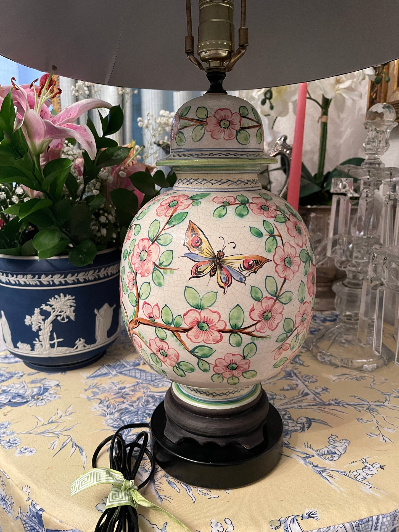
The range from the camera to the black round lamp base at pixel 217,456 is 62.1 cm.
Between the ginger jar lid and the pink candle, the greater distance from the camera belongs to the pink candle.
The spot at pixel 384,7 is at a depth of 62.5 cm.
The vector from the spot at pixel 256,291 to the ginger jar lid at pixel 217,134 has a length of 17.2 cm.
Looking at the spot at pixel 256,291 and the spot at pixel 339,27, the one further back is the spot at pixel 339,27.
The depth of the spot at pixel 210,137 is 58.2 cm.
